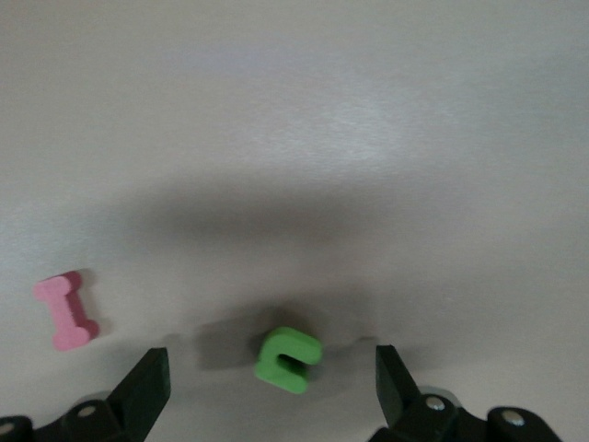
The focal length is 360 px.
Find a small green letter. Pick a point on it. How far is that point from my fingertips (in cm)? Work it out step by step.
Where the fingertips would meet: pixel (273, 352), depth ≈ 16.4 cm
Small green letter: pixel (286, 359), depth ≈ 15.3 cm
Ahead = object depth - fingertip depth = 15.3 - 16.4 = -1.1 cm
Right of the fingertips ≈ 0.6 cm
Down from the fingertips ≈ -0.1 cm
Total distance = √(ahead² + right² + down²) = √((-1.1)² + 0.6² + (-0.1)²) = 1.3 cm
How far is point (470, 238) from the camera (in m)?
0.149
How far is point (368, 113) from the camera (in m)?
0.144
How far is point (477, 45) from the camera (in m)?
0.140
